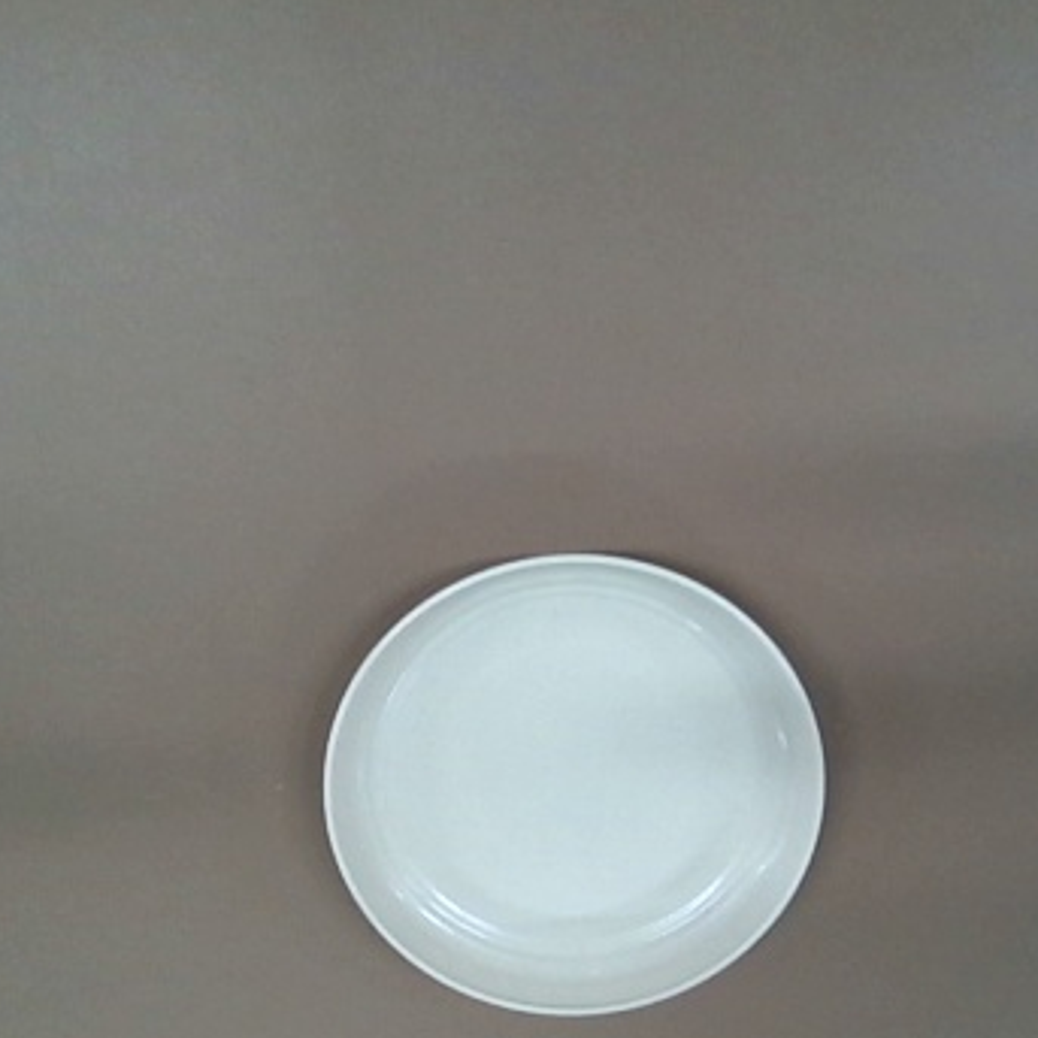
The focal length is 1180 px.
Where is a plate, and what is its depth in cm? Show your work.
Location: (576, 748)
Edges: (328, 809), (822, 760)
Span in the image = √((822 − 328)² + (809 − 760)²) = 496 px
Real span ≈ 19.7 cm
Distance = focal length × real span ÷ span in the image = 1180 × 19.7 ÷ 496 = 46.9 cm
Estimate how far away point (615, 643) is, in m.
0.464
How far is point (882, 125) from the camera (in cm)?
41.4
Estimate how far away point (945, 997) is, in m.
0.525
